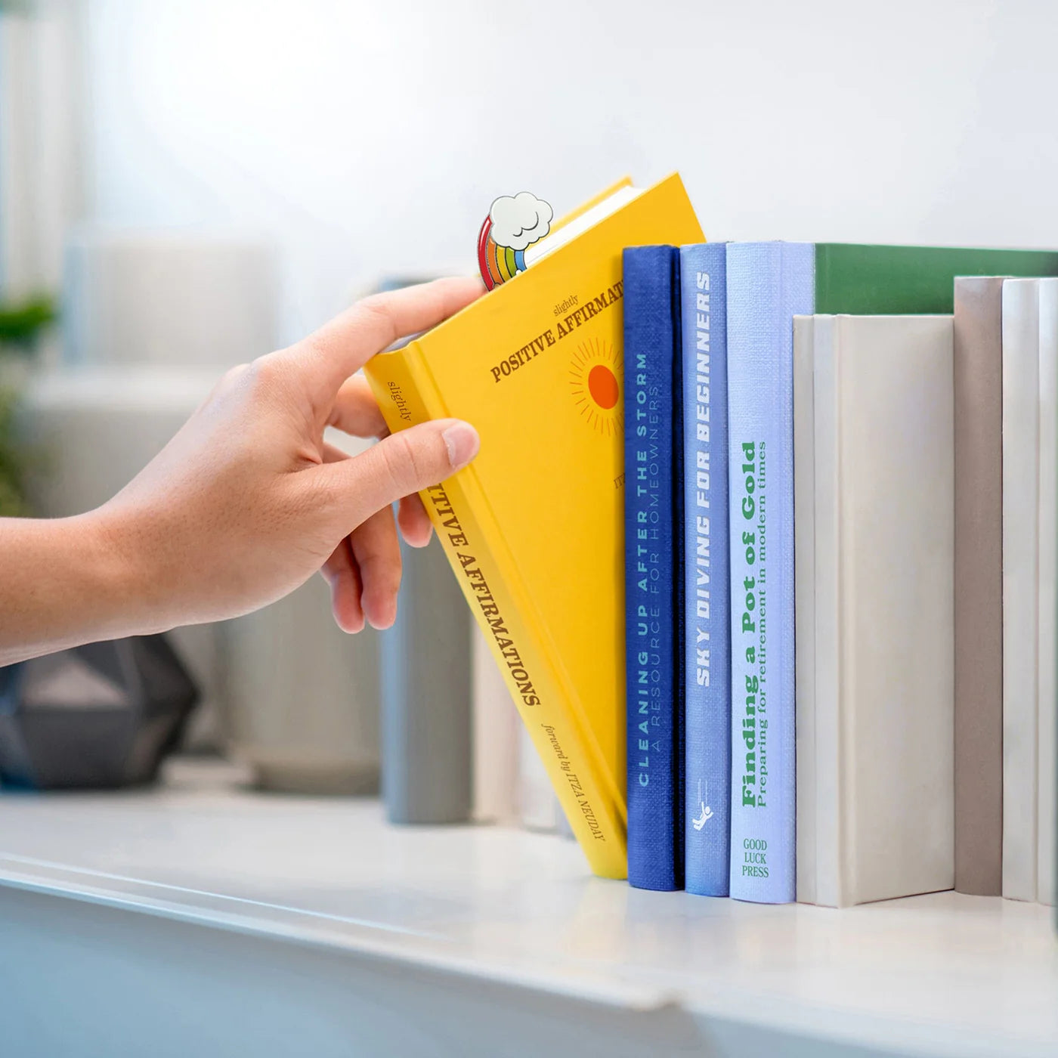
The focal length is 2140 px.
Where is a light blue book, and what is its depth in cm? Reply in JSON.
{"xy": [764, 560], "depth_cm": 75.3}
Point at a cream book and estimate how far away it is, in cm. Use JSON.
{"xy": [874, 607], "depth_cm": 75.5}
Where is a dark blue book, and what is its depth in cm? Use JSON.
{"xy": [706, 570], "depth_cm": 76.4}
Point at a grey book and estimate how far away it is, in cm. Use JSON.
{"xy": [980, 585], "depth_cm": 76.8}
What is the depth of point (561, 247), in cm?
77.2
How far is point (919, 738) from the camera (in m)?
0.766
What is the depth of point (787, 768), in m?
0.754
